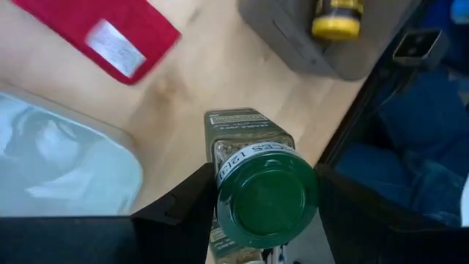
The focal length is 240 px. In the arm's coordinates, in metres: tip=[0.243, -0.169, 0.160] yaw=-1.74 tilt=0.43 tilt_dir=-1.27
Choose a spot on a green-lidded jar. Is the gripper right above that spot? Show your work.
Green-lidded jar: at (264, 194)
Going straight down, the gripper lands at: (258, 175)
Offset right in the image ≈ -0.006 m (measured in the arm's xy plane; from this camera angle, the point appears right of the landing spot)
Offset up in the image ≈ -0.001 m
Image right, in the arm's axes = (cos(yaw), sin(yaw)) = (cos(-1.74), sin(-1.74)) = (-0.168, -0.986)
Image up, in the arm's axes = (-sin(yaw), cos(yaw)) = (0.986, -0.168)
Move = offset right * image right + offset up * image up = -0.006 * (-0.168, -0.986) + (-0.001) * (0.986, -0.168) = (0.000, 0.006) m
New position = tip + move = (0.243, -0.169) + (0.000, 0.006) = (0.243, -0.163) m
Distance to move = sqrt(0.000^2 + 0.006^2) = 0.006 m
Lined up (within 0.02 m)? 0.006 < 0.02, so yes
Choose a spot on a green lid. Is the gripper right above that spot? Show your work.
Green lid: at (229, 209)
Going straight down, the gripper lands at: (258, 175)
Offset right in the image ≈ -0.019 m
Offset up in the image ≈ -0.005 m
Image right, in the arm's axes = (cos(yaw), sin(yaw)) = (cos(-1.74), sin(-1.74)) = (-0.168, -0.986)
Image up, in the arm's axes = (-sin(yaw), cos(yaw)) = (0.986, -0.168)
Move = offset right * image right + offset up * image up = -0.019 * (-0.168, -0.986) + (-0.005) * (0.986, -0.168) = (-0.002, 0.020) m
New position = tip + move = (0.243, -0.169) + (-0.002, 0.020) = (0.241, -0.149) m
Distance to move = sqrt((-0.002)^2 + 0.020^2) = 0.02010 m
Lined up (within 0.02 m)? 0.02010 >= 0.02, so no
